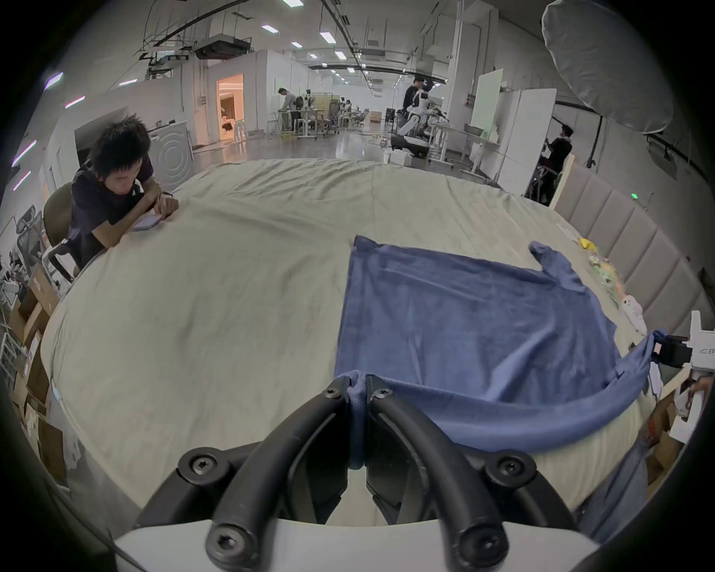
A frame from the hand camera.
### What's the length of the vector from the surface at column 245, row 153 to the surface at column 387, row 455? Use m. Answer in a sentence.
The distance is about 4.8 meters.

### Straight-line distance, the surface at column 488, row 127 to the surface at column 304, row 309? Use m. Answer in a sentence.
The distance is about 4.2 meters.

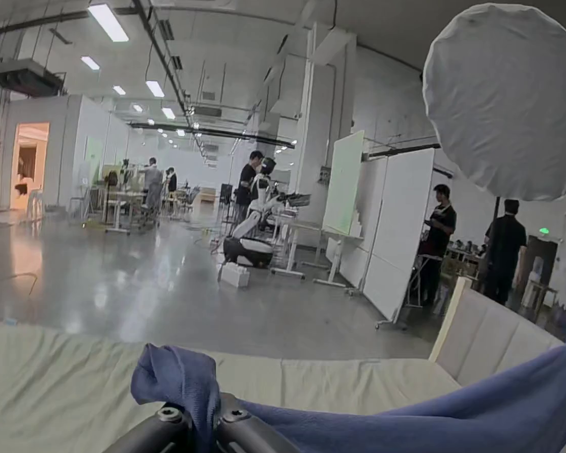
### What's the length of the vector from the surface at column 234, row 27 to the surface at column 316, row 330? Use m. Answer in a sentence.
The distance is about 6.4 meters.

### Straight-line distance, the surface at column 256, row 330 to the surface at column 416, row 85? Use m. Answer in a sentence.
The distance is about 7.6 meters.

